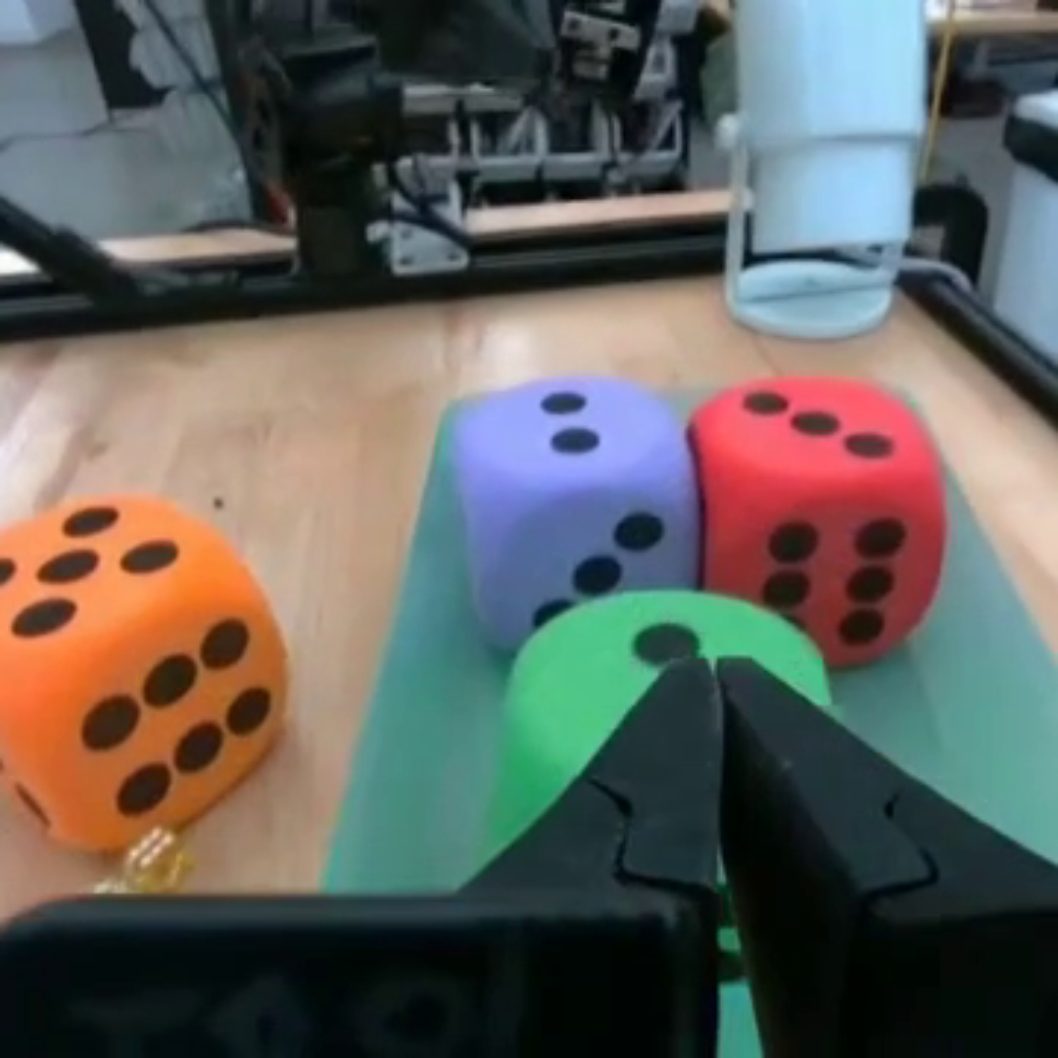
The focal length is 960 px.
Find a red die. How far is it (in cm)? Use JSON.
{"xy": [818, 456], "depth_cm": 31.3}
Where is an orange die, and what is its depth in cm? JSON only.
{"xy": [92, 642], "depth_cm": 25.4}
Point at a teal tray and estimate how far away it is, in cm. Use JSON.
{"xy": [968, 709], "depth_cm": 32.9}
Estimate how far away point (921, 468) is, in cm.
30.8
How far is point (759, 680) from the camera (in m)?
0.098
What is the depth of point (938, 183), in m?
0.652
